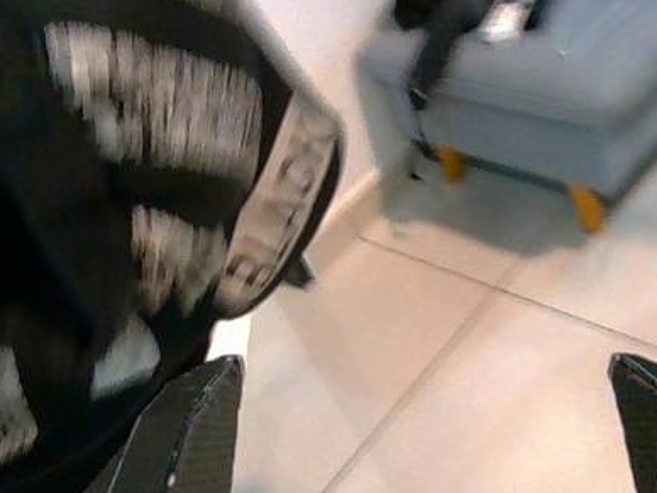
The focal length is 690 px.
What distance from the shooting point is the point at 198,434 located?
8.7 cm

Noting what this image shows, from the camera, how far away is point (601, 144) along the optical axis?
953 mm

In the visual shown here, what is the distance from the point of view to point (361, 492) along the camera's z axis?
3.095 feet

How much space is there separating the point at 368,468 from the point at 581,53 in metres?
0.651

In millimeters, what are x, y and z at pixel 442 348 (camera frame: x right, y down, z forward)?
(182, 161, 1066)

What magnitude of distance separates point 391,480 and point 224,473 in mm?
900

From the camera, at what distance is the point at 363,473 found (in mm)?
961

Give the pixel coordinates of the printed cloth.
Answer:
(31, 224)

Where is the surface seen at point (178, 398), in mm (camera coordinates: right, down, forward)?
(-21, 21, 95)

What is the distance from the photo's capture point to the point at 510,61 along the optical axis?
38.11 inches

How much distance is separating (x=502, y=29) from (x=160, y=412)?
103.1 cm

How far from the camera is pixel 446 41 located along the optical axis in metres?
1.051

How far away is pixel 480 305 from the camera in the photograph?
1.099m

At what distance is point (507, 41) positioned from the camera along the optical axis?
100.2 centimetres
